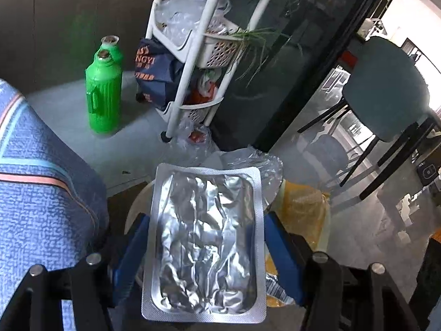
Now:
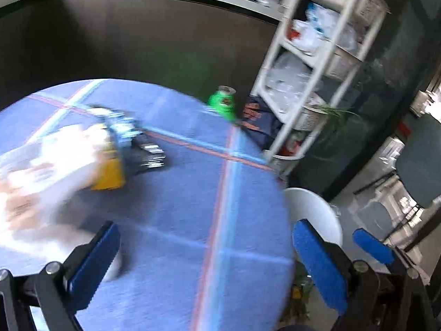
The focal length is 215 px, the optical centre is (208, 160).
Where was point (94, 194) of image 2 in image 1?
out of view
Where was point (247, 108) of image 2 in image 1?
[138, 55]
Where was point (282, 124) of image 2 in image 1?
[184, 65]
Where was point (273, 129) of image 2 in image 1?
[175, 73]
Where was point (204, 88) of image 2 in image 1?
[91, 46]
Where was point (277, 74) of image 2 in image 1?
[172, 5]
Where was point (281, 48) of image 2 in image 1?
out of view
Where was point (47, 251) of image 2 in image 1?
out of view
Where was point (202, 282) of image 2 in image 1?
out of view
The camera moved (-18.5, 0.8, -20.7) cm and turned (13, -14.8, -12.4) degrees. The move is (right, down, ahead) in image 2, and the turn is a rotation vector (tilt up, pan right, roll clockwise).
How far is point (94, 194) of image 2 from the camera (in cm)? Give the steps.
Same point in image 1: out of view, so can't triangulate
Estimated depth ≈ 23.7 cm
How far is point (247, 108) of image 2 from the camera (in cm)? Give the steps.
Same point in image 1: (138, 55)
Lens distortion: too large to triangulate
Estimated depth ≈ 101.2 cm
